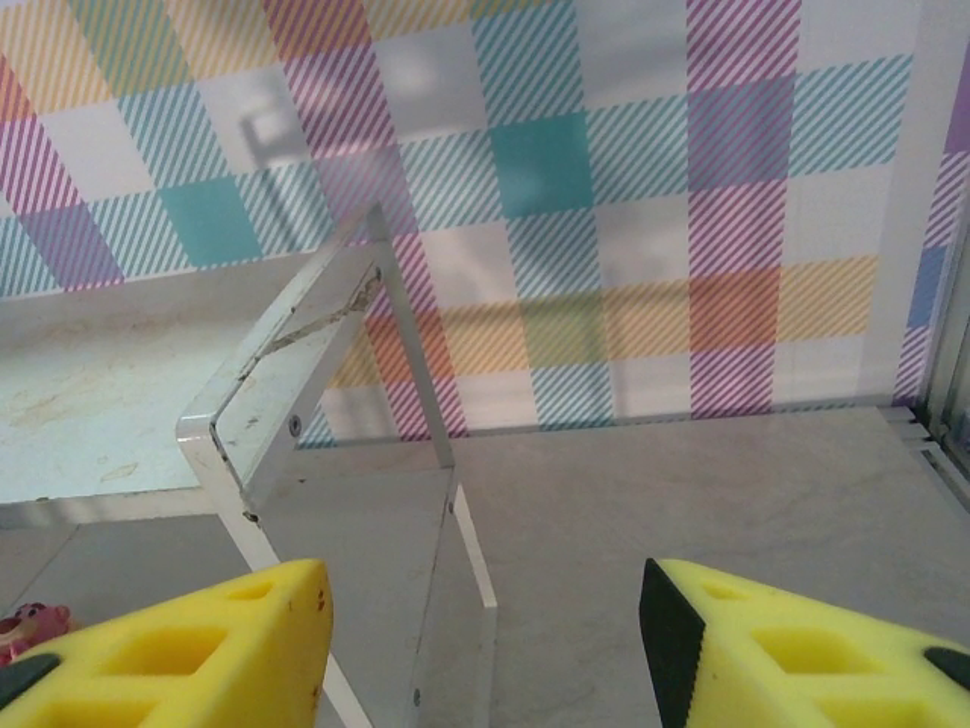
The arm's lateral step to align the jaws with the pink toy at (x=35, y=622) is 25 centimetres to the left.
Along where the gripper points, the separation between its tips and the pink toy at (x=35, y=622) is 17 centimetres.
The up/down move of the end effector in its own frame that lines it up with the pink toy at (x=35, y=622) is 21 centimetres down.
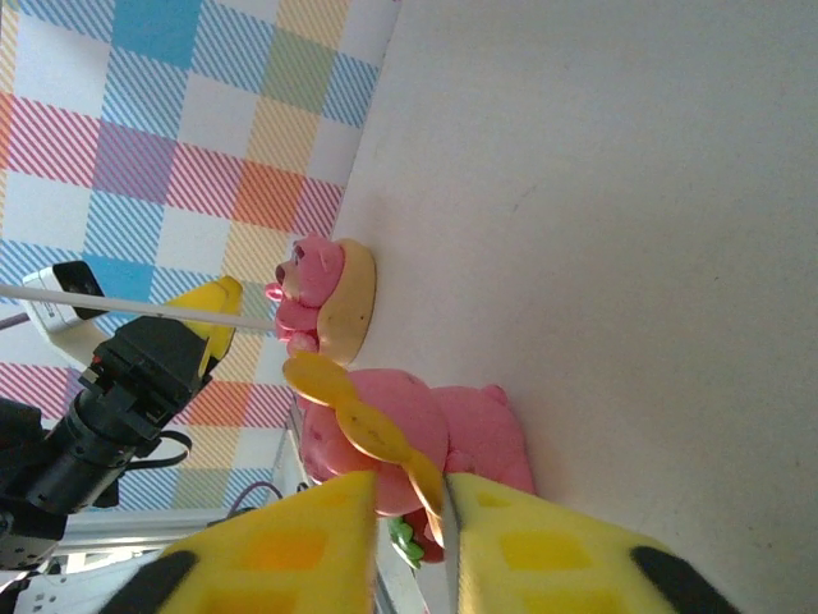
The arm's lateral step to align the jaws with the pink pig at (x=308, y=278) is 4 centimetres to the left.
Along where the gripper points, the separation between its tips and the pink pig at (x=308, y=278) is 14 centimetres.
